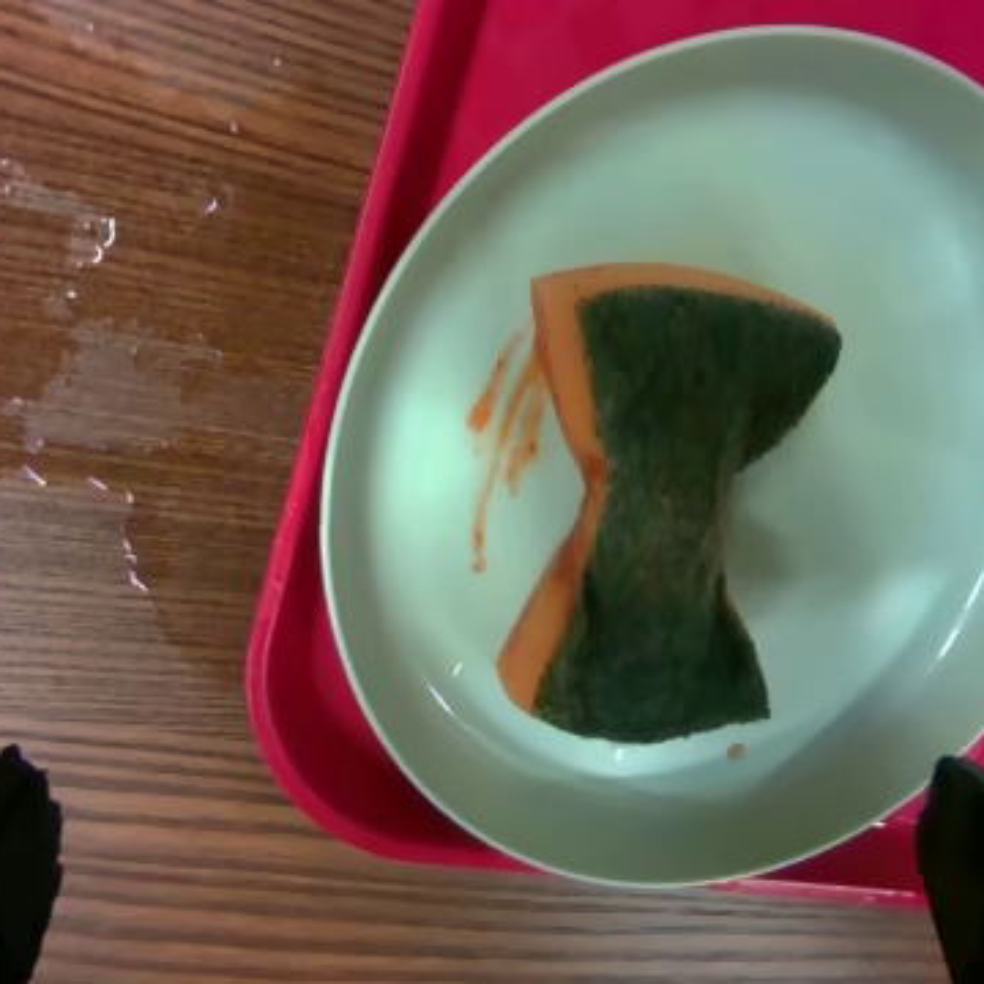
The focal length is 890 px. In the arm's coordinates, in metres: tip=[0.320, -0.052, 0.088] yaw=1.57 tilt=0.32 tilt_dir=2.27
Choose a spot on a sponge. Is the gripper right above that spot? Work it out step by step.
Sponge: pixel (690, 359)
Where the gripper would land: (373, 551)
Gap right in the picture ≈ 0.052 m
Gap up in the picture ≈ 0.041 m
Picture right, in the arm's axes = (cos(yaw), sin(yaw)) = (cos(1.57), sin(1.57)) = (0.001, 1.000)
Picture up, in the arm's axes = (-sin(yaw), cos(yaw)) = (-1.000, 0.001)
Move = gap right × picture right + gap up × picture up = 0.052 × (0.001, 1.000) + 0.041 × (-1.000, 0.001) = (-0.041, 0.052) m
Target = tip + move = (0.320, -0.052) + (-0.041, 0.052) = (0.279, 0.000) m
Length of the move = √((-0.041)² + 0.052²) = 0.066 m
Lined up (within 0.02 m)? 0.066 ≥ 0.02, so no
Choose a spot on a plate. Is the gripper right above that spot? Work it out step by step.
Plate: pixel (780, 154)
Where the gripper would land: (373, 551)
Gap right in the picture ≈ 0.087 m
Gap up in the picture ≈ 0.080 m
Picture right, in the arm's axes = (cos(yaw), sin(yaw)) = (cos(1.57), sin(1.57)) = (0.001, 1.000)
Picture up, in the arm's axes = (-sin(yaw), cos(yaw)) = (-1.000, 0.001)
Move = gap right × picture right + gap up × picture up = 0.087 × (0.001, 1.000) + 0.080 × (-1.000, 0.001) = (-0.080, 0.087) m
Target = tip + move = (0.320, -0.052) + (-0.080, 0.087) = (0.240, 0.035) m
Length of the move = √((-0.080)² + 0.087²) = 0.118 m
Lined up (within 0.02 m)? 0.118 ≥ 0.02, so no
